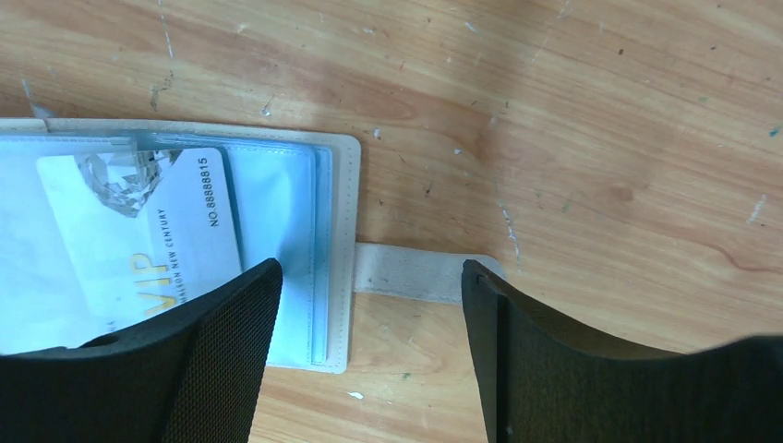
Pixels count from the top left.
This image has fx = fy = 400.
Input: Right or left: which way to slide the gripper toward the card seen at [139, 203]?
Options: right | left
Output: left
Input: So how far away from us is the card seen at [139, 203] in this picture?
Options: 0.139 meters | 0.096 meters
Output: 0.139 meters
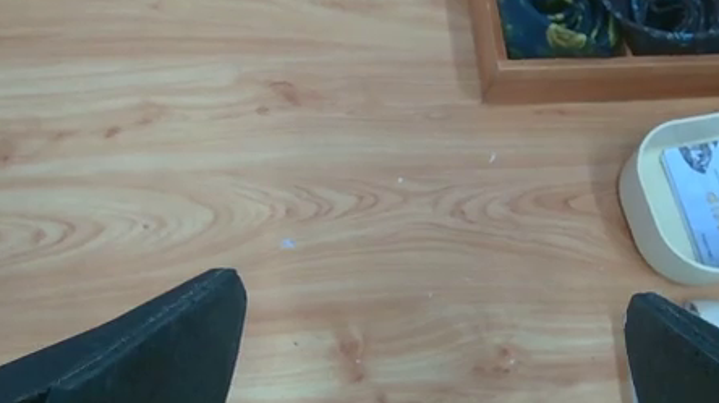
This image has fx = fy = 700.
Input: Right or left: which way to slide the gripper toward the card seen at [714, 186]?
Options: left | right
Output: right
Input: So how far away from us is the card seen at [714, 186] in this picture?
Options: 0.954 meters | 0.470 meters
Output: 0.470 meters
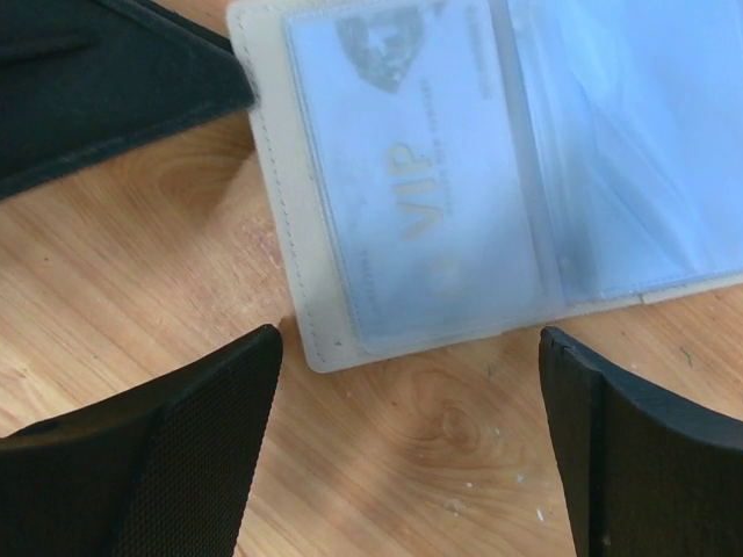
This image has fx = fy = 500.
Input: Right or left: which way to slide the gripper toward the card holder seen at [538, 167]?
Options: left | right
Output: right
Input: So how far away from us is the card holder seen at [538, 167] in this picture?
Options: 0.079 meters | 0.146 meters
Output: 0.146 meters
